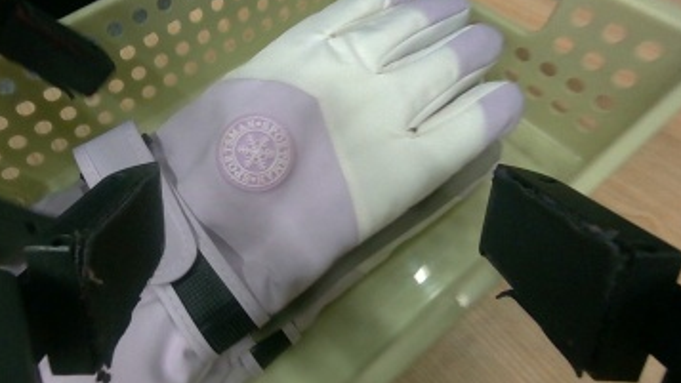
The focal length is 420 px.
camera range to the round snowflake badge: 156 mm
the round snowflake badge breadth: 28 mm
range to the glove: 158 mm
